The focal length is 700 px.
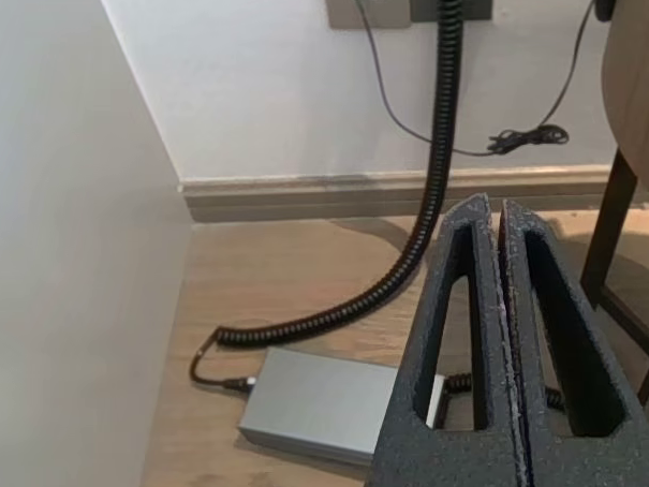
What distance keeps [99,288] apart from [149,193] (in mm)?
164

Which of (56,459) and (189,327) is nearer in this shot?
(56,459)

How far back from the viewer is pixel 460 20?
2.081 feet

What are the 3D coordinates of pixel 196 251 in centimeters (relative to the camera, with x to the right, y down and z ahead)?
(-16.3, 1.1, 95.2)

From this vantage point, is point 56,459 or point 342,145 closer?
point 56,459

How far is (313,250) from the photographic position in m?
0.932

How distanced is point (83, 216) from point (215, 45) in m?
0.224

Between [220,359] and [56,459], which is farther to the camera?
[220,359]

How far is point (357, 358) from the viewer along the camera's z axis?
0.830 metres

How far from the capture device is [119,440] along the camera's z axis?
2.404ft

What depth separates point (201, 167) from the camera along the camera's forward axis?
2.978 ft

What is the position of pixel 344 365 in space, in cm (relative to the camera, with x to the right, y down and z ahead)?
(2.3, 13.0, 75.2)

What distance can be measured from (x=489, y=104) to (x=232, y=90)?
292mm

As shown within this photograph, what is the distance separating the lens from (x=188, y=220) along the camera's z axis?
0.951m

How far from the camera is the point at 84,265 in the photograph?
0.670 metres

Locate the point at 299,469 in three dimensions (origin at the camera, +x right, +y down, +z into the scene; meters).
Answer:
(-0.024, 0.240, 0.754)

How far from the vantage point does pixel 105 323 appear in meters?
0.712

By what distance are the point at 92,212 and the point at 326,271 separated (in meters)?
0.313

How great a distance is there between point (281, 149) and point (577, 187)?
0.387 metres

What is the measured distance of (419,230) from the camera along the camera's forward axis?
0.813m

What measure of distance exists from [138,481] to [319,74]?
1.559ft
